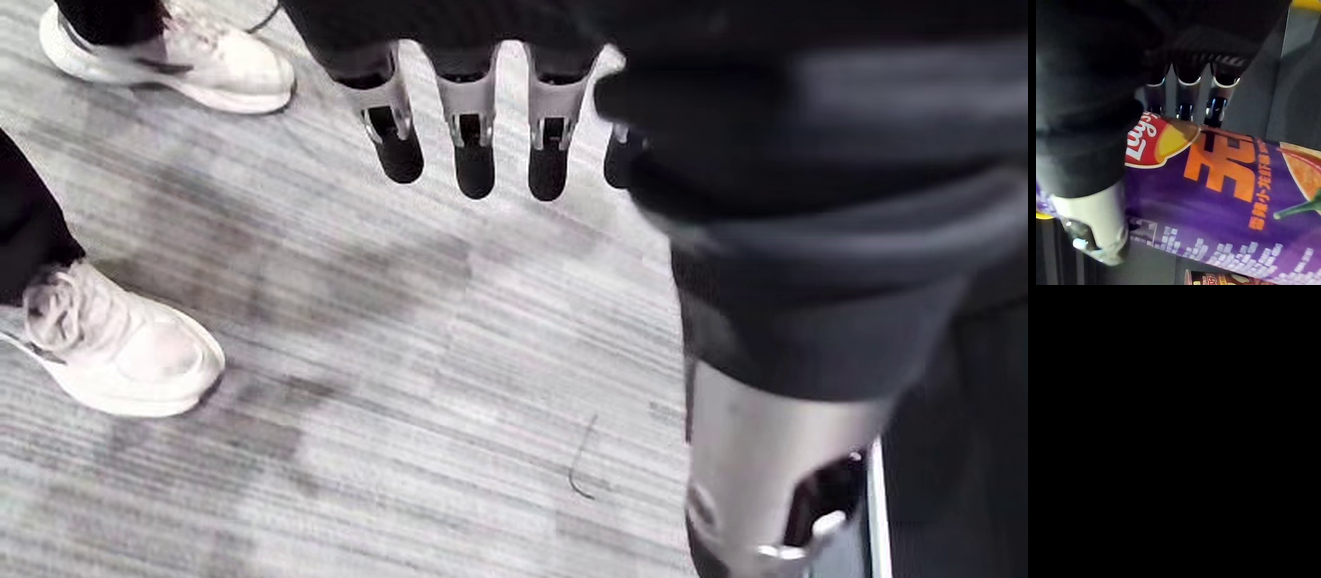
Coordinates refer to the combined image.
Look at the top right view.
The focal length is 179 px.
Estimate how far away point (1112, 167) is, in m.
0.063
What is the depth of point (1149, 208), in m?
0.093
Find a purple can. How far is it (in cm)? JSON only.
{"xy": [1237, 196], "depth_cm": 9.2}
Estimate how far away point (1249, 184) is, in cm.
9.5
